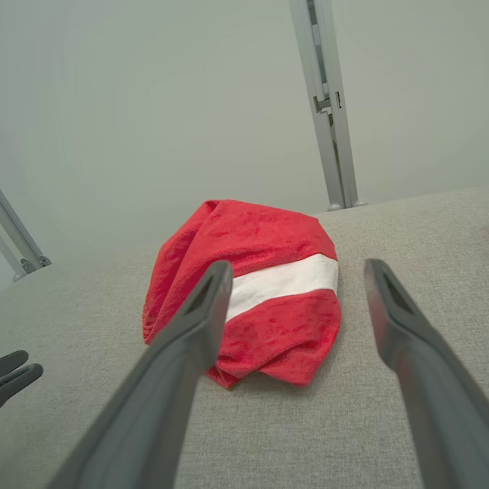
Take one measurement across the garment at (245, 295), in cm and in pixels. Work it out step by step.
Physical size ≈ 15.7 cm
Opposite edges: (227, 387), (263, 206)
Apparent size = sqrt((263 - 227)^2 + (387 - 206)^2) = 185 px
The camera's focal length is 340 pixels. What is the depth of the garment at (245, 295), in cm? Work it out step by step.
Distance = focal length * physical size / apparent size = 340 * 15.7 / 185 = 28.9 cm
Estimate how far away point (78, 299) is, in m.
0.445
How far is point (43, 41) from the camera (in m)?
0.770
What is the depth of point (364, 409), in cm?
22.2
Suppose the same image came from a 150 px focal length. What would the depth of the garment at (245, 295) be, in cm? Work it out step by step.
Distance = focal length * physical size / apparent size = 150 * 15.7 / 185 = 12.7 cm
